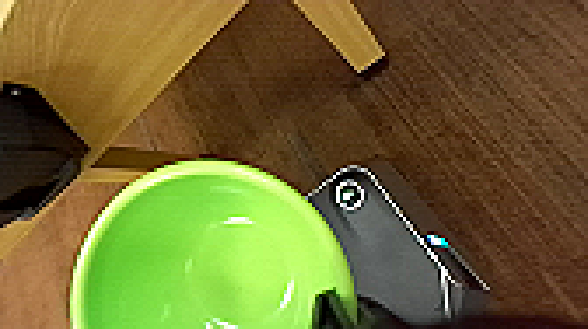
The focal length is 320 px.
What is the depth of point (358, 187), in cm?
58.9
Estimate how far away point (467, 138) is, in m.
0.756
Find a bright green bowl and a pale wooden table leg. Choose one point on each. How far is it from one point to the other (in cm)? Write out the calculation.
Bright green bowl: pixel (211, 253), depth ≈ 16.3 cm
Pale wooden table leg: pixel (334, 15), depth ≈ 60.4 cm
Offset in the image plane ≈ 35.2 cm
Depth offset = 60.4 - 16.3 = 44.1 cm
Distance = √(offset in the image plane² + depth offset²) = √(35.2² + 44.1²) = 56.4 cm
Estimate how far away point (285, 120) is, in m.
1.016
